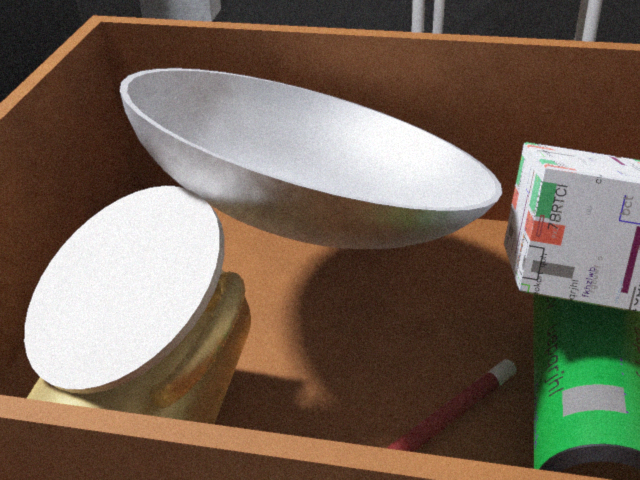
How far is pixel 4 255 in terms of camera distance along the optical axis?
418 millimetres

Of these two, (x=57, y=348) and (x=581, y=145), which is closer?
(x=57, y=348)

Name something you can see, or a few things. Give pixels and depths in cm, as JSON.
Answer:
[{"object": "bowl", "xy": [306, 155], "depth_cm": 45.8}]

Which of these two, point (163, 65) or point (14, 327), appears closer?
point (14, 327)

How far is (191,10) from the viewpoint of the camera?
2.572 m

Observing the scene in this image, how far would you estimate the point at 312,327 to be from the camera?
1.481 ft

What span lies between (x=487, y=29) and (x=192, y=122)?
2206mm

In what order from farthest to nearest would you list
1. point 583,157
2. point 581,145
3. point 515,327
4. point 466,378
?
point 581,145 > point 515,327 > point 466,378 > point 583,157

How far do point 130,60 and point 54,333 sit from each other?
8.91 inches

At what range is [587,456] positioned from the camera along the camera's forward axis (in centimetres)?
31.9

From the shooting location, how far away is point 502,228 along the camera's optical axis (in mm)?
518

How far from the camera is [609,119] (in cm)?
47.0

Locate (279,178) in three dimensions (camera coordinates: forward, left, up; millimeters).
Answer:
(308, 15, 22)

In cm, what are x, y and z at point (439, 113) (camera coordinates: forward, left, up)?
(48.9, -6.9, 7.3)

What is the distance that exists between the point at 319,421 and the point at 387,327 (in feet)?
0.242

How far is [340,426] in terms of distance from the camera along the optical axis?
15.60 inches

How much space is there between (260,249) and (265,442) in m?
0.272

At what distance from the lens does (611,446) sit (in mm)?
317
